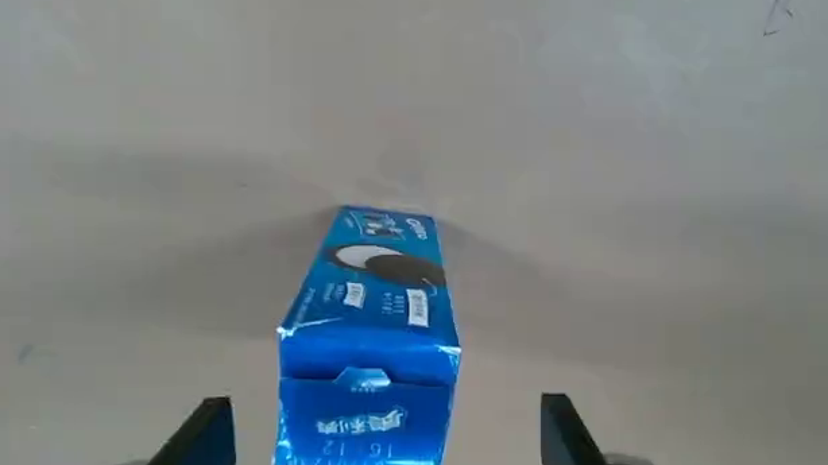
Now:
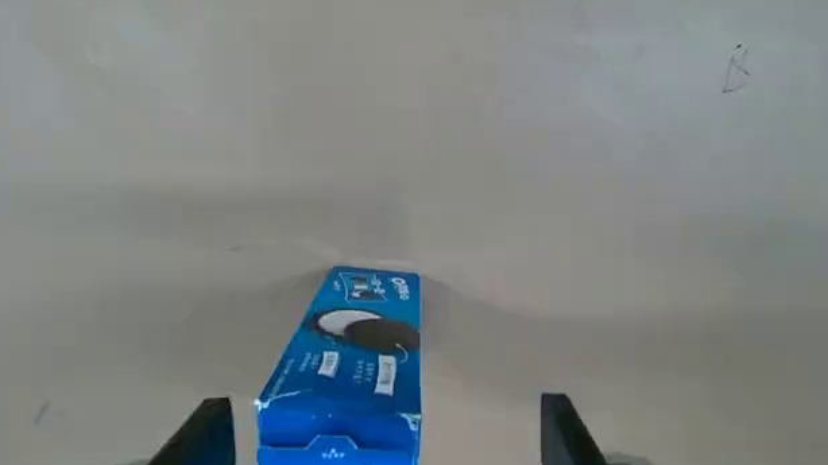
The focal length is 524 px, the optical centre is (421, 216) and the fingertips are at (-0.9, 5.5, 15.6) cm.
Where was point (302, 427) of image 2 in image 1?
[329, 359]
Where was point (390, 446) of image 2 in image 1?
[427, 380]
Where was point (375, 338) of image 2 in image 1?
[399, 273]
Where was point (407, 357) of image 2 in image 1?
[437, 292]
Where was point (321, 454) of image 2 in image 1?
[350, 388]
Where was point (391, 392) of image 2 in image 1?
[426, 324]
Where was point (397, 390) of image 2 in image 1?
[432, 322]
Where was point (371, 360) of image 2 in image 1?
[399, 293]
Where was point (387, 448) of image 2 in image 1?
[424, 382]
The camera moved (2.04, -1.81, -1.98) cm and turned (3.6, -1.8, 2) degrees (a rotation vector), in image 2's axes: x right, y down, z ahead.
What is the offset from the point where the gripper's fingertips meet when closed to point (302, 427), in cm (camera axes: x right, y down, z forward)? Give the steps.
Match in image 1: (329, 359)
Lens distortion: small
With the camera's turn undone = (329, 359) rotated by (-3.6, 1.8, -2) degrees = (350, 397)
Parallax in x = 350 - 302 = 48 px
Pixels from centre = 350 - 421 = -71 px
Depth = (focal length * move right - pixels from centre * move ahead) / parallax = (524 * 2.04 - (-71) * (-1.98)) / 48 = (1068.96 - 140.58) / 48 = 928.38 / 48 = 19.3 cm
Right of the camera = (x - centre x) * depth / focal length = (302 - 421) * 19.3 / 524 = -4.4 cm
Down from the camera = (y - centre y) * depth / focal length = (427 - 216) * 19.3 / 524 = 7.8 cm
From the fingertips = (right, down, depth) - fingertips = (-4.4, 7.8, 19.3) - (-0.9, 5.5, 15.6) = (-3.5, 2.3, 3.7) cm
Between the fingers? no
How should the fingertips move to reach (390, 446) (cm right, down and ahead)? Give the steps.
Match in image 1: (427, 380)
Lens distortion: small
With the camera's turn undone = (427, 380) rotated by (-3.6, 1.8, -2) degrees = (450, 417)
Parallax in x = 450 - 390 = 60 px
Pixels from centre = 450 - 421 = 29 px
Depth = (focal length * move right - pixels from centre * move ahead) / parallax = (524 * 2.04 - 29 * (-1.98)) / 60 = (1068.96 - (-57.42)) / 60 = 1126.38 / 60 = 18.8 cm
Right of the camera = (x - centre x) * depth / focal length = (390 - 421) * 18.8 / 524 = -1.1 cm
Down from the camera = (y - centre y) * depth / focal length = (446 - 216) * 18.8 / 524 = 8.3 cm
From the fingertips = (right, down, depth) - fingertips = (-1.1, 8.3, 18.8) - (-0.9, 5.5, 15.6) = (-0.2, 2.8, 3.2) cm
Between the fingers? no
